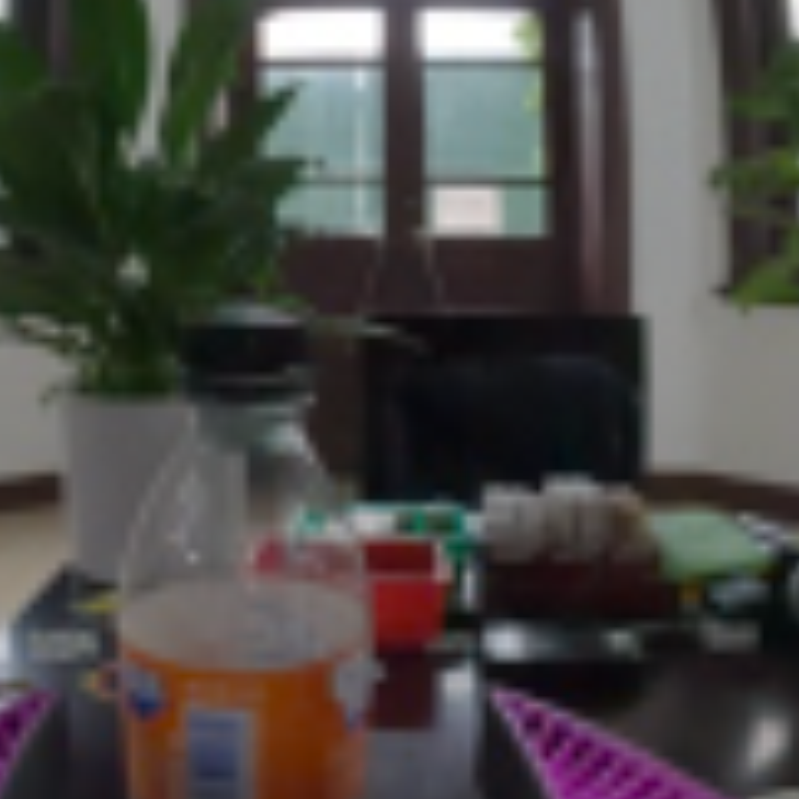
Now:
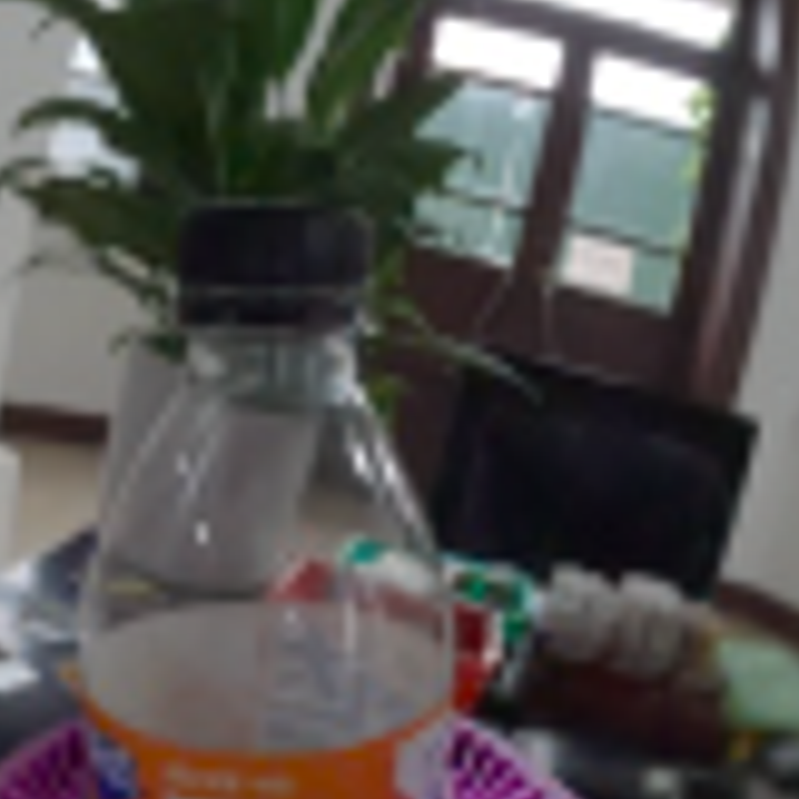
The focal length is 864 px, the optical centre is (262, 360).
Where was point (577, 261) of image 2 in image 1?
[444, 212]
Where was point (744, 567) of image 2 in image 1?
[670, 454]
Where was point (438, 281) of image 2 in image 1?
[317, 267]
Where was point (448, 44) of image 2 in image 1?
[274, 40]
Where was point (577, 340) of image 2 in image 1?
[463, 285]
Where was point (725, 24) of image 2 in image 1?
out of view
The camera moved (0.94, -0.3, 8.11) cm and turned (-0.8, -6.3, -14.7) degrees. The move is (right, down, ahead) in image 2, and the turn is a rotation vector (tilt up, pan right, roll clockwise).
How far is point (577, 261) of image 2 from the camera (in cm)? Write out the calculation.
Match in image 1: (444, 212)
Lens distortion: too large to triangulate
Estimated depth ≈ 354.8 cm
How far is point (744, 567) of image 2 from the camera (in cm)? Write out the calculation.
Match in image 1: (670, 454)
Lens distortion: too large to triangulate
Estimated depth ≈ 306.8 cm
